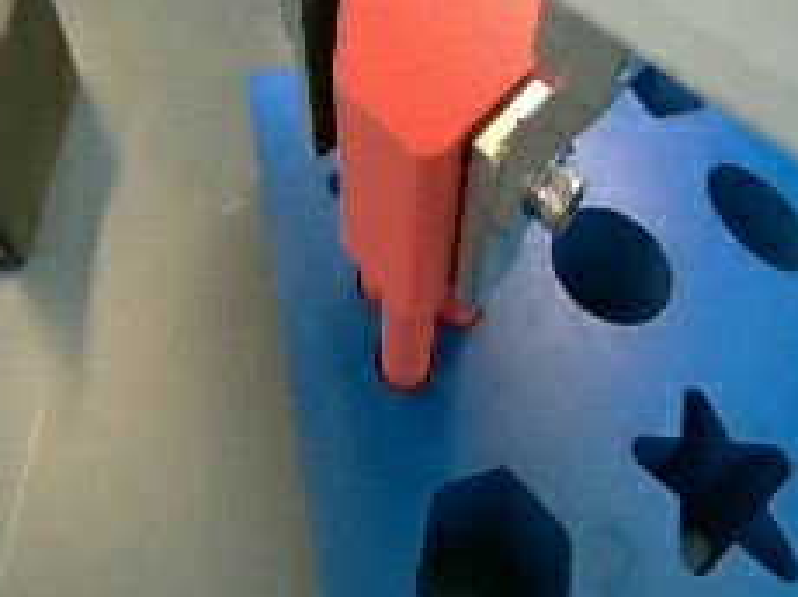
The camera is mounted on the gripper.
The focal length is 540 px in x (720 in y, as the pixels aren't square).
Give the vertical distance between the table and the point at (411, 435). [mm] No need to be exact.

49

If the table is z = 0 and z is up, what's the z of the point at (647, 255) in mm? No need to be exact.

41

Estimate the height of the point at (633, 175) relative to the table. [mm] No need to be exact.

49

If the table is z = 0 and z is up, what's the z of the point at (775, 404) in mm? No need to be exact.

49

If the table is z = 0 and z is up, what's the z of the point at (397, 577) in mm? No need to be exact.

50

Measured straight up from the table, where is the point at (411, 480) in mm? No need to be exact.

49

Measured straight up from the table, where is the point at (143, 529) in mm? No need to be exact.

0

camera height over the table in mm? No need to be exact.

195

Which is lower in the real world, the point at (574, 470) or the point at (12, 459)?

point at (12, 459)

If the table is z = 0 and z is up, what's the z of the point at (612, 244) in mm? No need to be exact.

36

